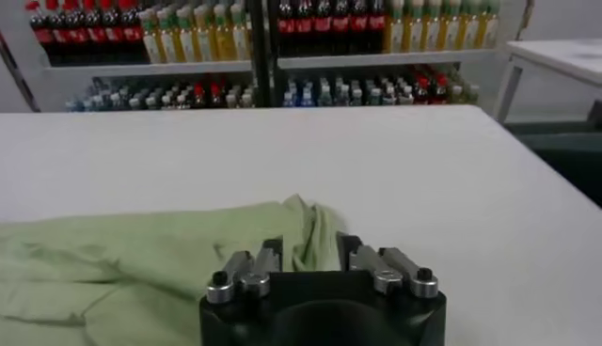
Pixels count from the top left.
Along the viewing direction, how far away is the shirt at (151,259)?
1) 47cm 2) 32cm
2)
depth from camera for the spot at pixel (91,296)
1) 3cm 2) 14cm 3) 28cm 4) 7cm
3)
Find the depth of the spot at pixel (108,304).
1) 28cm 2) 54cm
1)
How far does the camera sit from the spot at pixel (482,238)?
1) 16cm 2) 4cm 3) 33cm 4) 7cm
3)
